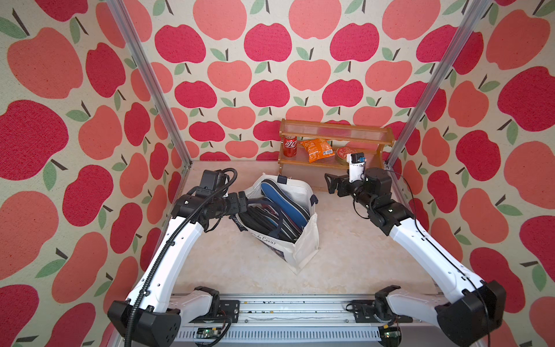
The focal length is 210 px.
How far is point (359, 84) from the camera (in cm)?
93.8
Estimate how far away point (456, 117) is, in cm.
82.4
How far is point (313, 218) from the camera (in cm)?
72.8
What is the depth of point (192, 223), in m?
0.463
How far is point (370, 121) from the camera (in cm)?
107.4
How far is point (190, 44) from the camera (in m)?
0.814
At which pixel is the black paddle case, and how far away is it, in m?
(260, 221), 0.789 m
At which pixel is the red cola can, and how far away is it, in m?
(290, 141), 0.960 m
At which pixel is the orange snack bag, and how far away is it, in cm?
(317, 149), 100.6 cm
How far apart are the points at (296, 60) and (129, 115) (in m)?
0.680
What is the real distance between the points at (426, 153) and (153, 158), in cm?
124.4
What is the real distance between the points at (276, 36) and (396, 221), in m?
0.772
